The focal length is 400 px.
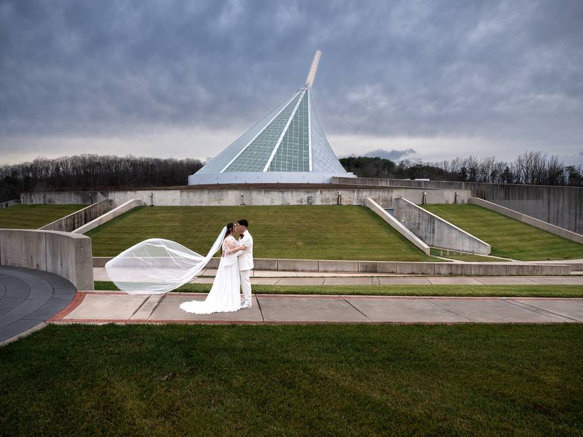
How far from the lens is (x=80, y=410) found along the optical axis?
3.84 metres

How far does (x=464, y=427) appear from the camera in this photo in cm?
360

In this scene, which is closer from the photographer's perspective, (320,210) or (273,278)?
(273,278)

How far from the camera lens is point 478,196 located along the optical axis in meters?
33.0

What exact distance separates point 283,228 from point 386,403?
17.5m

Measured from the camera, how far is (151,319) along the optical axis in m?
6.74

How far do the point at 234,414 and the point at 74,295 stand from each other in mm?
5884

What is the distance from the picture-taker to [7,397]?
3961 mm

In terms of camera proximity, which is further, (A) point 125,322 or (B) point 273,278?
(B) point 273,278

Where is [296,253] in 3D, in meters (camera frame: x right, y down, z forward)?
(0.25, 1.60, 18.14)

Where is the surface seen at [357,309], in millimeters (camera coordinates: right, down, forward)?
(1259, 1751, 7663)

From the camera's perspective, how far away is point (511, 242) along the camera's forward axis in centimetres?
2288

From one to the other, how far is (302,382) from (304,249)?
14.3 m

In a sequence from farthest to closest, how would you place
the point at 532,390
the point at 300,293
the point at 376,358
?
the point at 300,293
the point at 376,358
the point at 532,390

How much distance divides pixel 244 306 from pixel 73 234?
5031 mm

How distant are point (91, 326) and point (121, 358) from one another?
4.94 ft

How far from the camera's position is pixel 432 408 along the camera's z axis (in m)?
3.91

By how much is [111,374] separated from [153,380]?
0.52 metres

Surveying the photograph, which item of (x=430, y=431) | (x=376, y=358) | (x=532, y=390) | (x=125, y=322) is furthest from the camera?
(x=125, y=322)

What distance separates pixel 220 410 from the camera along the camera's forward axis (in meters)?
3.88

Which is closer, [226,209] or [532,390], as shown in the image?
[532,390]

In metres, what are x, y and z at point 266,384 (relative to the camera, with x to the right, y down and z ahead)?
(-0.28, 1.82, 4.36)

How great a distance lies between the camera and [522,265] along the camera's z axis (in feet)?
52.2
